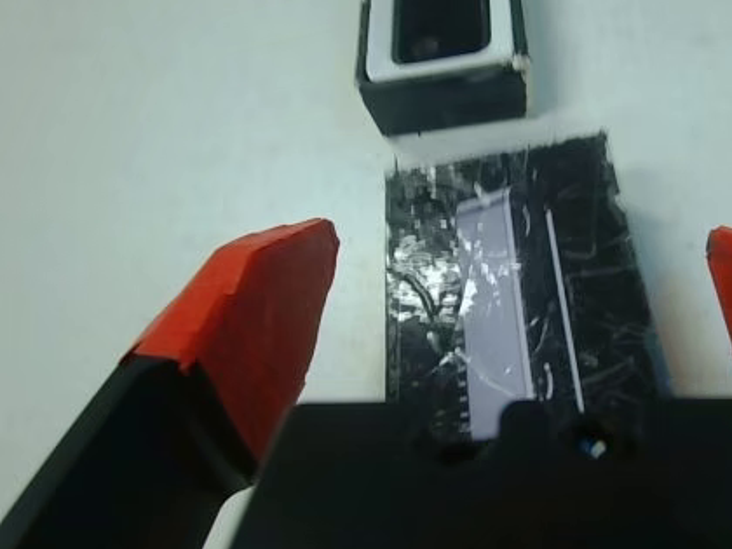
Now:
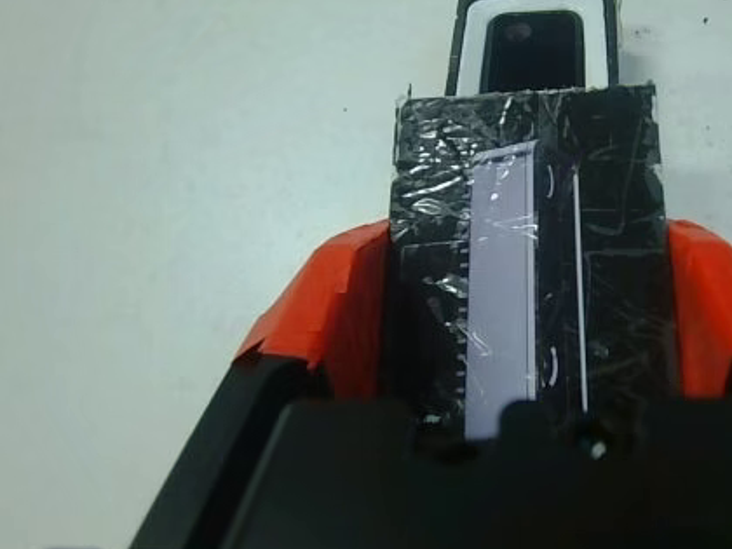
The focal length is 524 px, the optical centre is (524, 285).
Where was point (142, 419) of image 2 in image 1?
[147, 250]
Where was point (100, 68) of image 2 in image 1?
[75, 2]
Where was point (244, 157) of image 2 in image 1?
[211, 47]
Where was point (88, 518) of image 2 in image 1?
[109, 326]
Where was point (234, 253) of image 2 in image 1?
[210, 119]
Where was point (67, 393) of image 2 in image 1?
[79, 244]
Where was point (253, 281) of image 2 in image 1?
[229, 136]
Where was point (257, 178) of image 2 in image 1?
[223, 61]
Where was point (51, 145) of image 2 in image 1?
[39, 67]
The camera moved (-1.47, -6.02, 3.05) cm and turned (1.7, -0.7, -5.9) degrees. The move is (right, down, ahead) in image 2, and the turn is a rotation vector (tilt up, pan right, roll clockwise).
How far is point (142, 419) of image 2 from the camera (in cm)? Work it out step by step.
Match in image 1: (147, 250)
Lens distortion: small
Corrected for the turn = (147, 250) rotated by (-1.7, 0.7, 5.9) degrees = (162, 228)
Parallax in y = 228 − 419 = -191 px
Pixels from centre = 228 − 285 = -57 px
Depth = (focal length × move down − pixels from centre × move ahead) ÷ parallax = (524 × (-6.02) − (-57) × 3.05) ÷ (-191) = (-3154.48 − (-173.85)) ÷ (-191) = -2980.63 ÷ (-191) = 15.6 cm
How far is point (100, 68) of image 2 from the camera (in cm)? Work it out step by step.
Match in image 1: (75, 2)
Lens distortion: too large to triangulate
Depth ≈ 24.4 cm
